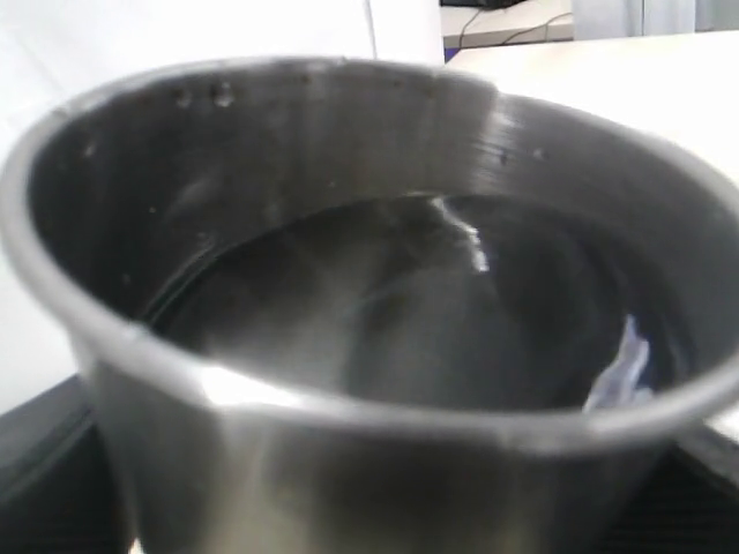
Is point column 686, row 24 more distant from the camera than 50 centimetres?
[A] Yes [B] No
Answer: A
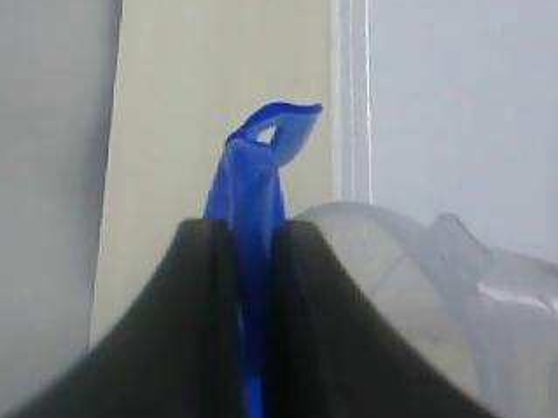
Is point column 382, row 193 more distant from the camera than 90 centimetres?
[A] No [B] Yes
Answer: A
